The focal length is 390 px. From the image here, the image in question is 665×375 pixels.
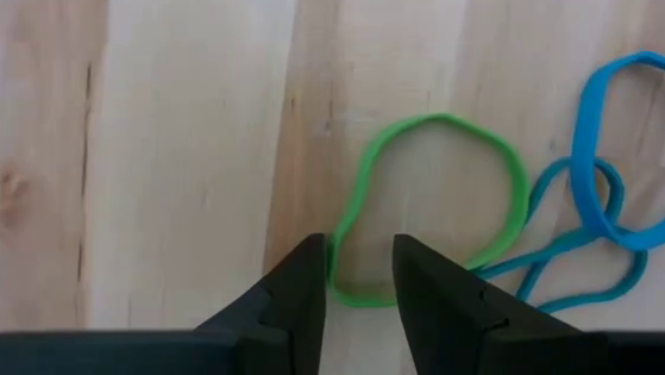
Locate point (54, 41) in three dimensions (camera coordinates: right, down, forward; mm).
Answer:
(-55, -29, 74)

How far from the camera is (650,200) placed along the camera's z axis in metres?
0.100

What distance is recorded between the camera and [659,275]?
0.106 metres

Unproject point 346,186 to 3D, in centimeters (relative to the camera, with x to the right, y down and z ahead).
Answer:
(0.3, 0.0, 8.9)

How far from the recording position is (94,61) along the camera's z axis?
0.248 ft

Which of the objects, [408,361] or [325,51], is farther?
[408,361]

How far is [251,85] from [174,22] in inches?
0.77

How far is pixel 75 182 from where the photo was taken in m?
0.078

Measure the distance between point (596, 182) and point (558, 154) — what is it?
1.4cm

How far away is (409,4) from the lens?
83 mm

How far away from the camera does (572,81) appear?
9.1 cm

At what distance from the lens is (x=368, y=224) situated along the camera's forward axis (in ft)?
0.297

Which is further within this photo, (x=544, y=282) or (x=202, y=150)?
(x=544, y=282)

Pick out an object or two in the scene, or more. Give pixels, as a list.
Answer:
- green rubber band (430,204)

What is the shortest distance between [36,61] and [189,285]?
5.5cm

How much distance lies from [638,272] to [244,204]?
0.104 metres

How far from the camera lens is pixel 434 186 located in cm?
8.9
